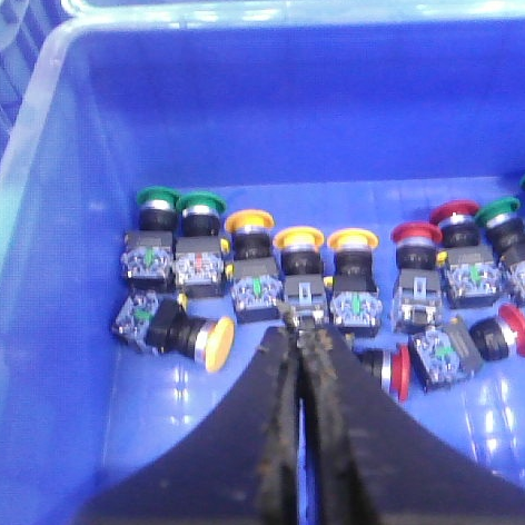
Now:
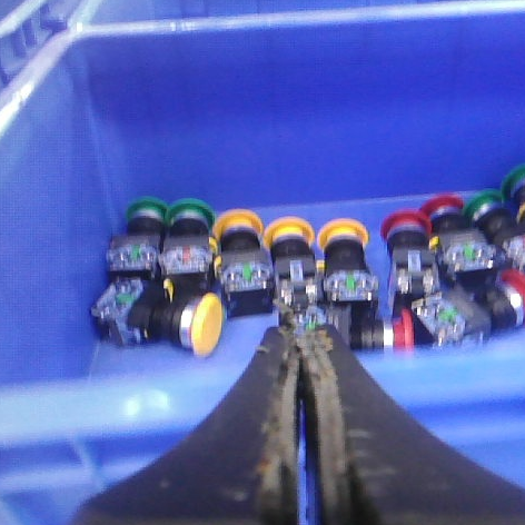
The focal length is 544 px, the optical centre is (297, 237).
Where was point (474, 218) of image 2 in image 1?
[487, 226]
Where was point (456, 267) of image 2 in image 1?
[460, 291]
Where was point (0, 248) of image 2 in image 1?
[25, 342]
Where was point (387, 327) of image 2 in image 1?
[387, 363]
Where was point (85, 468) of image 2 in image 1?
out of view
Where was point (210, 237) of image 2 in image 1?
[222, 238]
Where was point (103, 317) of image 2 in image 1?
[123, 333]
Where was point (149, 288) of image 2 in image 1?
[165, 303]
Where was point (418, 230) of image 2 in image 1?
[428, 245]
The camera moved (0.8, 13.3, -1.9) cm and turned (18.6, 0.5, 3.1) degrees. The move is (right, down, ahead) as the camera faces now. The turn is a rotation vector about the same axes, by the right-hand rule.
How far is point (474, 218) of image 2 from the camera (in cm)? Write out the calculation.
Same point in image 1: (487, 226)
Lens distortion: small
Without the rotation = (487, 226) rotated by (-18.6, -0.5, -3.1) degrees = (494, 397)
Shift in y = 397 - 218 = 179 px
Pixels from centre = 397 - 237 = 160 px
Depth = (focal length * move down - pixels from centre * move ahead) / shift = (544 * 13.3 - 160 * (-1.9)) / 179 = (7235.2 - (-304)) / 179 = 7539.2 / 179 = 42.1 cm
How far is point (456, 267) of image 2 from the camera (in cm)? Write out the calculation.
Same point in image 1: (460, 291)
Lens distortion: small
Without the rotation = (460, 291) rotated by (-18.6, -0.5, -3.1) degrees = (477, 472)
Shift in y = 472 - 267 = 205 px
Pixels from centre = 472 - 237 = 235 px
Depth = (focal length * move down - pixels from centre * move ahead) / shift = (544 * 13.3 - 235 * (-1.9)) / 205 = (7235.2 - (-446.5)) / 205 = 7681.7 / 205 = 37.5 cm
